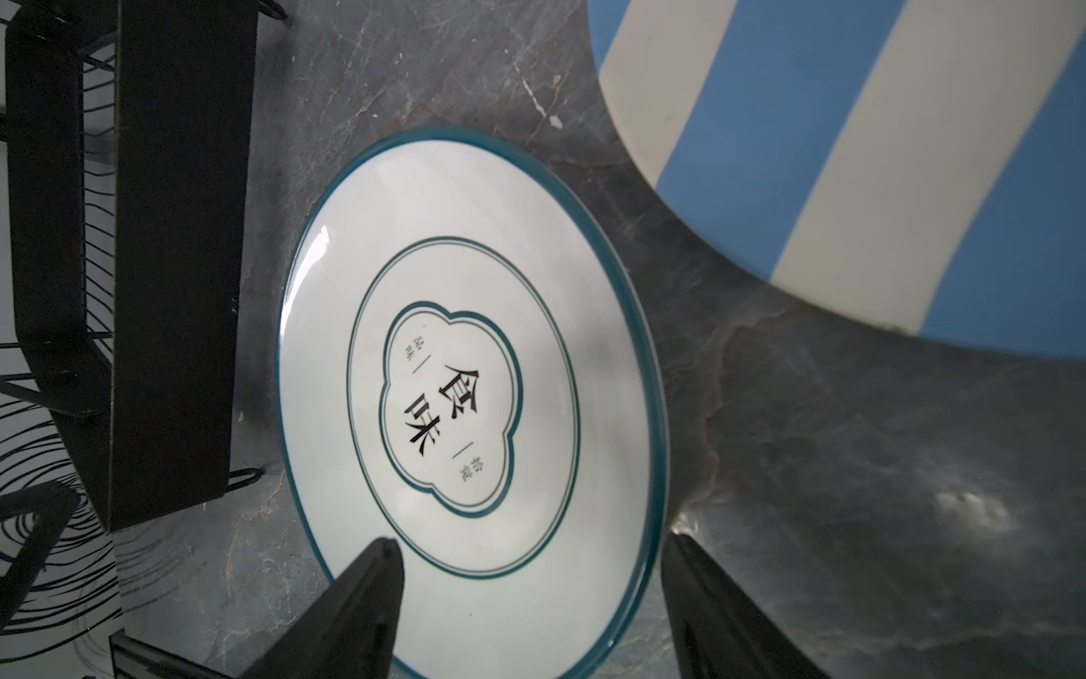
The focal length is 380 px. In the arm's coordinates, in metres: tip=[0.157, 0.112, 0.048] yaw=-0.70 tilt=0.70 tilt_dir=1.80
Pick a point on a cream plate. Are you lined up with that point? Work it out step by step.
Cream plate: at (473, 397)
Where the gripper would land, going straight down: (584, 498)
Offset right in the picture ≈ -0.050 m
Offset up in the picture ≈ 0.025 m
Picture right, in the arm's axes = (cos(yaw), sin(yaw)) = (cos(-0.70), sin(-0.70)) = (0.765, -0.644)
Picture up, in the arm's axes = (-sin(yaw), cos(yaw)) = (0.644, 0.765)
Move = offset right · picture right + offset up · picture up = -0.050 · (0.765, -0.644) + 0.025 · (0.644, 0.765) = (-0.022, 0.051) m
New position = tip + move = (0.157, 0.112) + (-0.022, 0.051) = (0.135, 0.163) m
Distance to move = √((-0.022)² + 0.051²) = 0.056 m
Lined up (within 0.02 m)? 0.056 ≥ 0.02, so no
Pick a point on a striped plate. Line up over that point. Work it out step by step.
Striped plate: at (861, 142)
Where the gripper would land, going straight down: (584, 498)
Offset right in the picture ≈ 0.065 m
Offset up in the picture ≈ 0.093 m
Picture right, in the arm's axes = (cos(yaw), sin(yaw)) = (cos(-0.70), sin(-0.70)) = (0.765, -0.644)
Picture up, in the arm's axes = (-sin(yaw), cos(yaw)) = (0.644, 0.765)
Move = offset right · picture right + offset up · picture up = 0.065 · (0.765, -0.644) + 0.093 · (0.644, 0.765) = (0.110, 0.029) m
New position = tip + move = (0.157, 0.112) + (0.110, 0.029) = (0.267, 0.141) m
Distance to move = √(0.110² + 0.029²) = 0.114 m
Lined up already (within 0.02 m)? 0.114 ≥ 0.02, so no
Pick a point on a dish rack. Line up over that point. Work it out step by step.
Dish rack: at (130, 104)
Where the gripper would land, going straight down: (584, 498)
Offset right in the picture ≈ -0.194 m
Offset up in the picture ≈ 0.144 m
Picture right, in the arm's axes = (cos(yaw), sin(yaw)) = (cos(-0.70), sin(-0.70)) = (0.765, -0.644)
Picture up, in the arm's axes = (-sin(yaw), cos(yaw)) = (0.644, 0.765)
Move = offset right · picture right + offset up · picture up = -0.194 · (0.765, -0.644) + 0.144 · (0.644, 0.765) = (-0.056, 0.235) m
New position = tip + move = (0.157, 0.112) + (-0.056, 0.235) = (0.101, 0.347) m
Distance to move = √((-0.056)² + 0.235²) = 0.242 m
Lined up already (within 0.02 m)? 0.242 ≥ 0.02, so no
